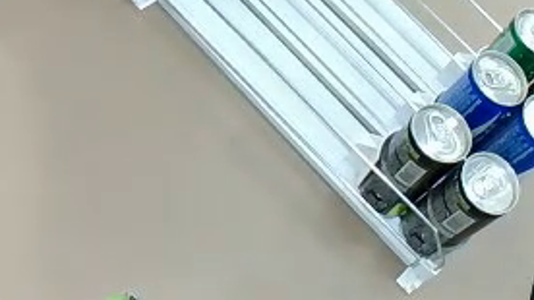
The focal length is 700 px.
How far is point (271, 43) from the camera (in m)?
0.676
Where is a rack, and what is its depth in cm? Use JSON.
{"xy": [327, 51], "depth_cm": 69.1}
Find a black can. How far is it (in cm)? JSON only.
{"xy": [476, 190], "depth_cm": 52.0}
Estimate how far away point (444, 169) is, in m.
0.536
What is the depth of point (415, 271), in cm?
60.6
